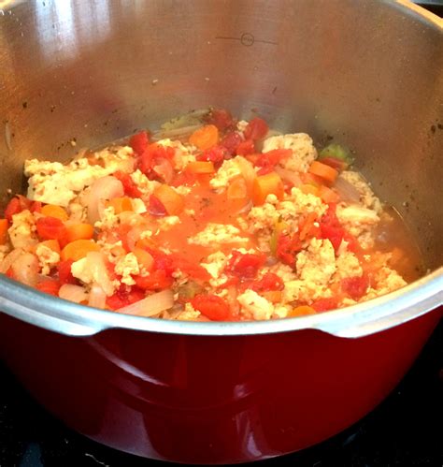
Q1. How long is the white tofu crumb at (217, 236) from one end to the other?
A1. 3.1 cm.

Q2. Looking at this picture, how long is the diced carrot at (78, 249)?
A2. 1.9 cm.

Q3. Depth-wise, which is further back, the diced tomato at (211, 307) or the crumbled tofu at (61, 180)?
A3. The crumbled tofu.

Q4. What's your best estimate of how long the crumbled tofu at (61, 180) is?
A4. 4.6 cm.

